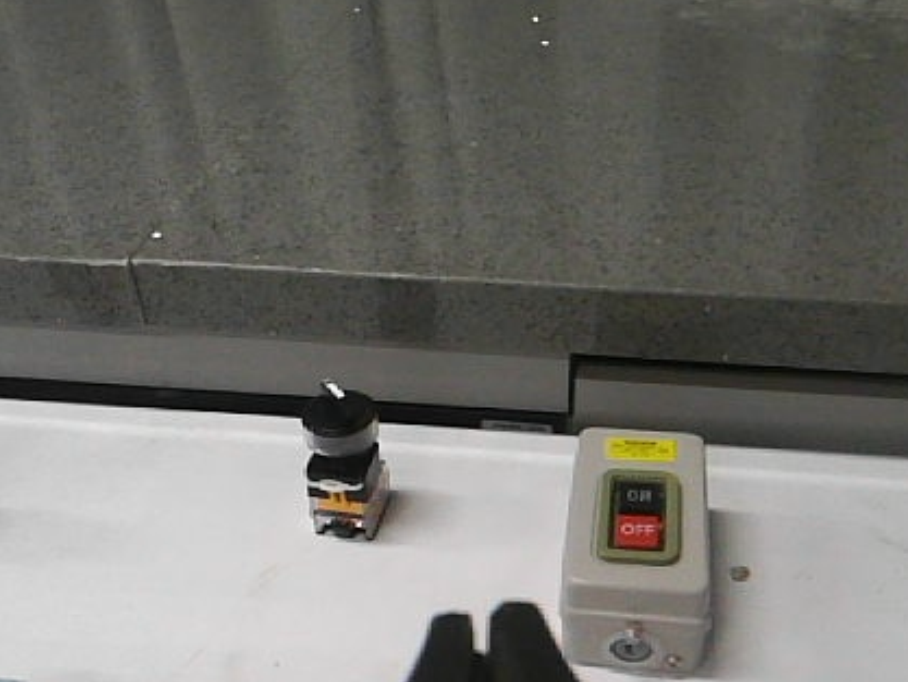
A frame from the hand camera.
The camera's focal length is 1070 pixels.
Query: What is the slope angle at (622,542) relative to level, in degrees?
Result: 5
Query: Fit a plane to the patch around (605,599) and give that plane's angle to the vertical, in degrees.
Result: 9
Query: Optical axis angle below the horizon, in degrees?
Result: 33
